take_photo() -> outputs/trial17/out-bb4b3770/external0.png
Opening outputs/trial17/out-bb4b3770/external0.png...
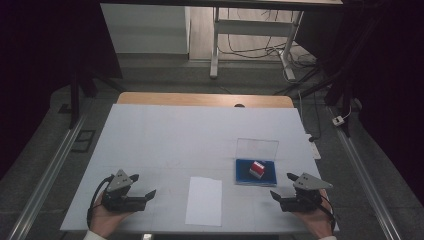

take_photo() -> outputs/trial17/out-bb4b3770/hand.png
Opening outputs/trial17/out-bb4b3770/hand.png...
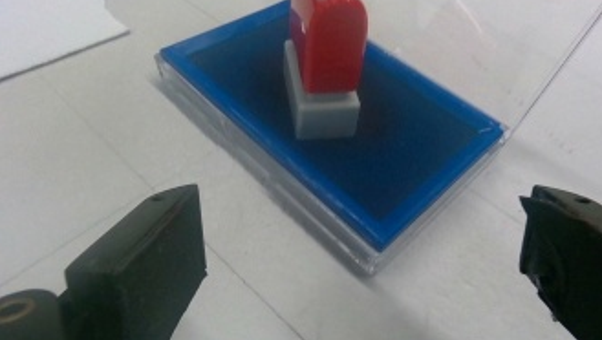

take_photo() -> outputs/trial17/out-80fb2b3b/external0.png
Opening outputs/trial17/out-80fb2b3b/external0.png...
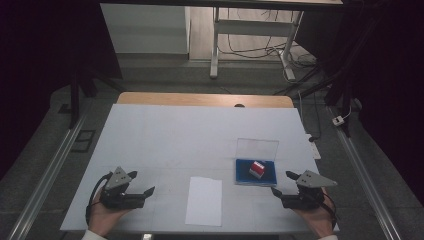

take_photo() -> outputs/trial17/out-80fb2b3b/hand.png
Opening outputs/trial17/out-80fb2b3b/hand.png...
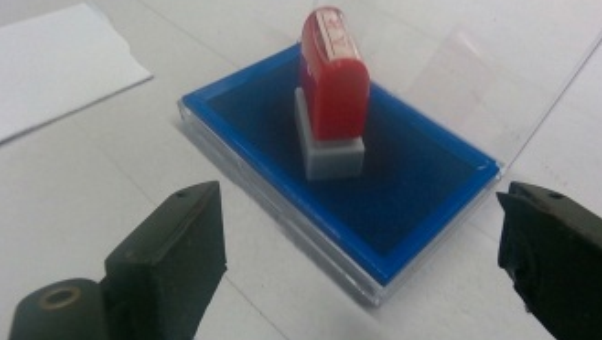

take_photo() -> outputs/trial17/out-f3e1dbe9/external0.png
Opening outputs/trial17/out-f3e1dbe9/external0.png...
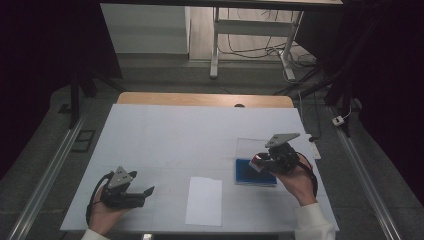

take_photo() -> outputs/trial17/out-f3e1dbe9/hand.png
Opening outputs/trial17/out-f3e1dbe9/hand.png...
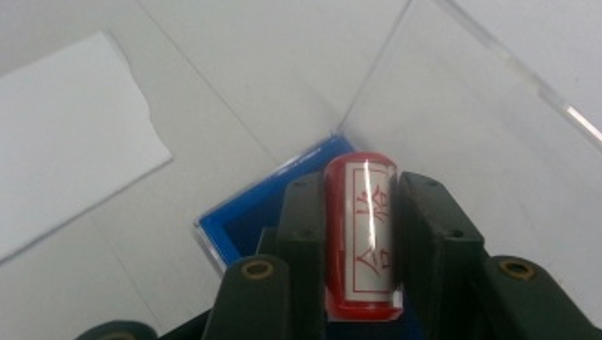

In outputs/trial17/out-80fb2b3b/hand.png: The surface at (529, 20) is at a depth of 29.6 centimetres.
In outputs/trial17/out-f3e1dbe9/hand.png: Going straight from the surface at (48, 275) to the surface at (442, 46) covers 25.2 centimetres.
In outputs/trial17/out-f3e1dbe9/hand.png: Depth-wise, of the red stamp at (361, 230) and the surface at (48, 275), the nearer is the red stamp at (361, 230).
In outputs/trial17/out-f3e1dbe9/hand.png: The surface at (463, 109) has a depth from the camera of 22.9 centimetres.
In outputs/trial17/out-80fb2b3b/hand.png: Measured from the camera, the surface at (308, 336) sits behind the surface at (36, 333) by 8.6 centimetres.
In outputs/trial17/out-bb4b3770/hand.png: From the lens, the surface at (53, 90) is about 18.8 centimetres away.
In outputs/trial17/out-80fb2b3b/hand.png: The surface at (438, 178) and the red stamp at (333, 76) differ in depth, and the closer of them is the red stamp at (333, 76).
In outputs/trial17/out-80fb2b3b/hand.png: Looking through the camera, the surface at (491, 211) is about 17.9 centimetres away.
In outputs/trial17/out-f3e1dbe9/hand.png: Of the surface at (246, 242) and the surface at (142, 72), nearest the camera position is the surface at (246, 242).
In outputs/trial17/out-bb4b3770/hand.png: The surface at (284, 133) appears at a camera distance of 15.7 centimetres.
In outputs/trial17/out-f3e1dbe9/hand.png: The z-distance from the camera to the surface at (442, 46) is 25.0 centimetres.
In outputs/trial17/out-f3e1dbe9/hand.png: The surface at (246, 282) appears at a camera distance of 6.7 centimetres.
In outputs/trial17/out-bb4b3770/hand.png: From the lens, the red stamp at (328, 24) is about 13.1 centimetres away.
